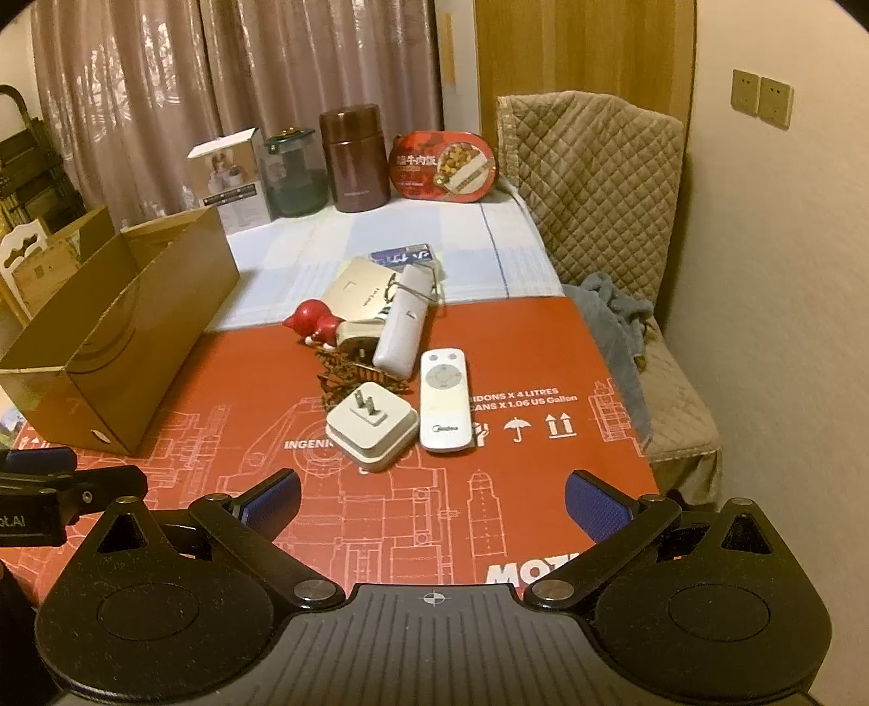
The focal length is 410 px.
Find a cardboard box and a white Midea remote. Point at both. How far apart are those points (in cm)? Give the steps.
Cardboard box: at (88, 371), depth ≈ 27.5 cm
White Midea remote: at (445, 405), depth ≈ 34.5 cm
Difference in the image plane ≈ 33.3 cm
Depth difference = 34.5 − 27.5 = 7.0 cm
Straight-line distance = √(difference in the image plane² + depth difference²) = √(33.3² + 7.0²) = 34.0 cm
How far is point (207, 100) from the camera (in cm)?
115.7
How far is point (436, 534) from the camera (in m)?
0.276
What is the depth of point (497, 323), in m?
0.444
